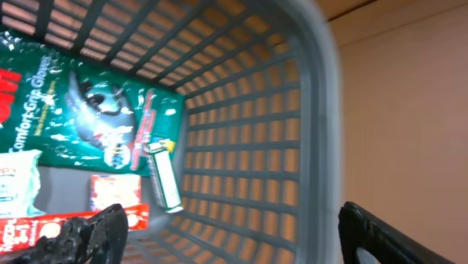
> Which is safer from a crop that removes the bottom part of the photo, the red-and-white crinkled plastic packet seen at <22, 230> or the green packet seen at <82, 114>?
the green packet
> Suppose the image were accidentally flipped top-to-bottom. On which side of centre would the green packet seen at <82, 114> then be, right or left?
left
